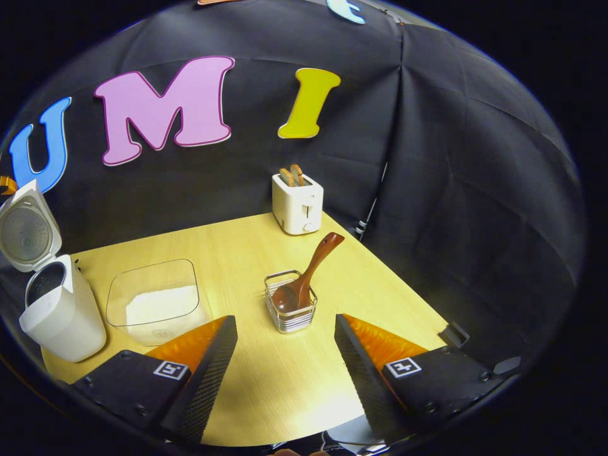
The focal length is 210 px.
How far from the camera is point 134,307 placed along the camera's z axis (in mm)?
290

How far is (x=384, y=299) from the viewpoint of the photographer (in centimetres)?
42.1

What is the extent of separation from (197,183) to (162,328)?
46.0cm

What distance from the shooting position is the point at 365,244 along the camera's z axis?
2.886 ft

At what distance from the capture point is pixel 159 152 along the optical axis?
39.0 centimetres

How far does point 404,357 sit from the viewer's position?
0.075 meters

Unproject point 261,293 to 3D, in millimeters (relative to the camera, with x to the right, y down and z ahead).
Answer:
(-93, 169, 431)

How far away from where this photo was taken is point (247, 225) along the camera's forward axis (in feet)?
2.214

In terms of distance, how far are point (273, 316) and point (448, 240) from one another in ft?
1.968

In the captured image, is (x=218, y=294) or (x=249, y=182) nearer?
(x=218, y=294)

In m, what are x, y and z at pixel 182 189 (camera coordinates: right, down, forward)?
(-0.356, -0.135, 0.514)

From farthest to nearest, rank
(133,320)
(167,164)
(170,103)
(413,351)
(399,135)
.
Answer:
(399,135)
(167,164)
(170,103)
(133,320)
(413,351)

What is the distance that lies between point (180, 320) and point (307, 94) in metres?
0.683

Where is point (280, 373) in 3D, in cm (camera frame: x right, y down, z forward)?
(-3.1, 28.5, 26.4)

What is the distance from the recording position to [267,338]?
32.9cm

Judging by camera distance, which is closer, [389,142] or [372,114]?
[372,114]

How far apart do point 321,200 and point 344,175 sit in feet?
0.761

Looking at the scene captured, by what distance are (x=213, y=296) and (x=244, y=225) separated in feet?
1.080

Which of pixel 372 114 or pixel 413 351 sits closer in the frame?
pixel 413 351

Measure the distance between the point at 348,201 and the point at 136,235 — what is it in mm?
826

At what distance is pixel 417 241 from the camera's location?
2.171ft

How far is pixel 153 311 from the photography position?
305 millimetres

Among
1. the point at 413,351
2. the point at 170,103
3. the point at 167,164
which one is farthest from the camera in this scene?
the point at 167,164
